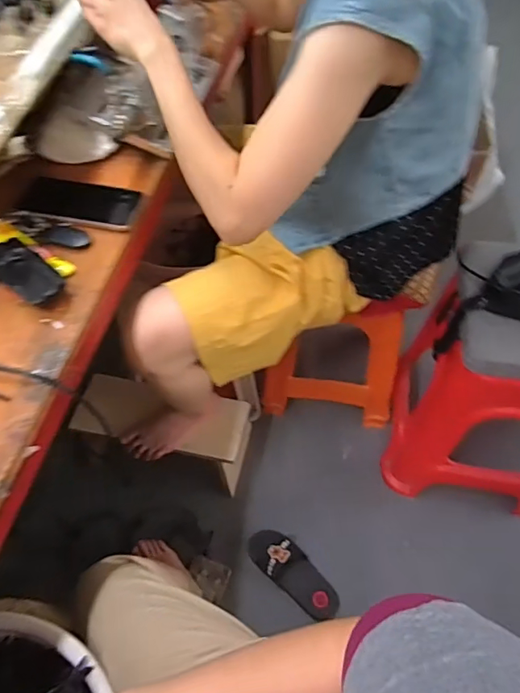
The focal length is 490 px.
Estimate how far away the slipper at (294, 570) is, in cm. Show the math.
Edges: (252, 535), (337, 614)
Real size across the line of sight ~ 25.6 cm
Size in pixels = sqrt((337 - 252)**2 + (614 - 535)**2) = 116 px
Distance from the camera = focal length * real size / size in pixels = 490 * 25.6 / 116 = 108.1 cm
